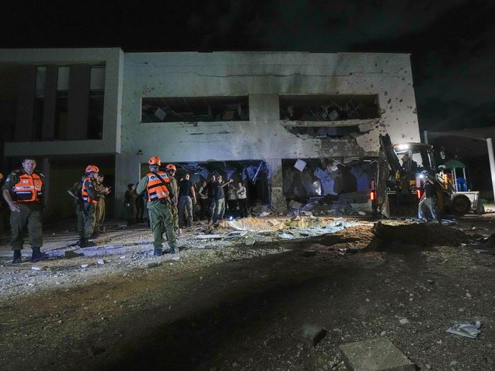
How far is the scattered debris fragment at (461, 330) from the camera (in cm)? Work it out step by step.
Edge pixels: (446, 331), (480, 328)
Actual size ≈ 26.8 cm
Apparent size = √((480 - 446)² + (331 - 328)²) = 34 px
Focal length ≈ 300 px
Distance = focal length × actual size / apparent size = 300 × 26.8 / 34 = 236.5 cm
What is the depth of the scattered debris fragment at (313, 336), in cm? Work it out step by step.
Edge pixels: (300, 333), (326, 333)
Actual size ≈ 20.4 cm
Apparent size = 326 - 300 = 26 px
Distance = focal length × actual size / apparent size = 300 × 20.4 / 26 = 235.4 cm
